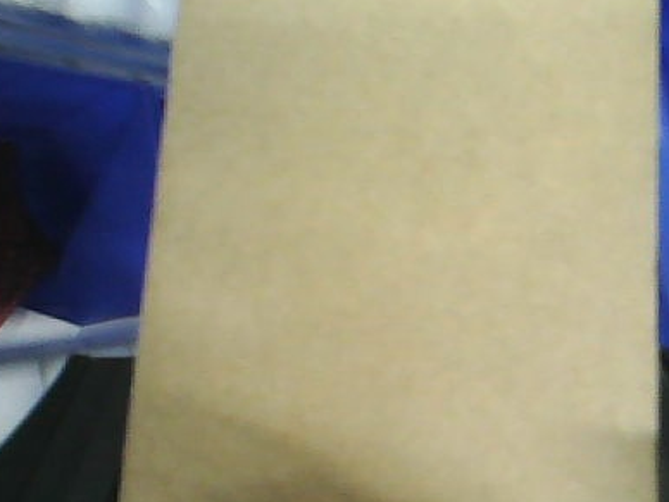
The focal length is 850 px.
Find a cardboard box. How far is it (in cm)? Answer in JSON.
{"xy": [404, 187], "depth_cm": 8.9}
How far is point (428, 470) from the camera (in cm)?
8.5
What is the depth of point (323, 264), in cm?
8.8
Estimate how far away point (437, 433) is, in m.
0.085
